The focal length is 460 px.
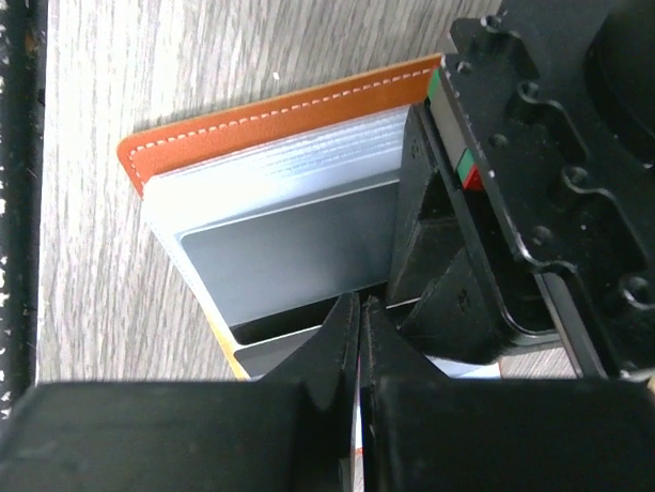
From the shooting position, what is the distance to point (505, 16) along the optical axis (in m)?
0.09

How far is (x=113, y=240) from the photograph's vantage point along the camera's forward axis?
15.2 cm

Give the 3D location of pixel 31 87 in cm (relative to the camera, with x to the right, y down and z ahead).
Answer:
(-8.0, -4.3, 13.1)

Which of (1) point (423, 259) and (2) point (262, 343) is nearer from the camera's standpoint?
(1) point (423, 259)

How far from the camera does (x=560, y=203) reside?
0.07m

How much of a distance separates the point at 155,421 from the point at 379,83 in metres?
0.12

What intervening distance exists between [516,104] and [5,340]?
17.7 centimetres

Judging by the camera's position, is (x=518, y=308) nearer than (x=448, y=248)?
Yes

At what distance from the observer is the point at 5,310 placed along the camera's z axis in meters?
0.16

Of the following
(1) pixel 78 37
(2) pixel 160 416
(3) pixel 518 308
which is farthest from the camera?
(1) pixel 78 37

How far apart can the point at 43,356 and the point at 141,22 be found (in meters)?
0.12

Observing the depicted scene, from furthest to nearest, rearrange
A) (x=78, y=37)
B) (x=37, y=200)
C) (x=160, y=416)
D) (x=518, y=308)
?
1. (x=37, y=200)
2. (x=78, y=37)
3. (x=518, y=308)
4. (x=160, y=416)

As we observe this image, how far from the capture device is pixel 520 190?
0.08m

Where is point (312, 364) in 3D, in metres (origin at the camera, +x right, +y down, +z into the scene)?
(-0.003, 0.022, 0.088)

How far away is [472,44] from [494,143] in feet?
0.09

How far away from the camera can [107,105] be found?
0.437 feet

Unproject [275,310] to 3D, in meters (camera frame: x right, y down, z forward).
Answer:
(-0.017, 0.022, 0.157)

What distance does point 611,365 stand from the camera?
0.06m

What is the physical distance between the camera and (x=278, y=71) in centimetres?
13.2

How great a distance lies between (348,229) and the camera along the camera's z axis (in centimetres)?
14.2

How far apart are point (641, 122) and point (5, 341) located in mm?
195

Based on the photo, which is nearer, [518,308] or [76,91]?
[518,308]

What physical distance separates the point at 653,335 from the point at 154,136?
0.407 ft
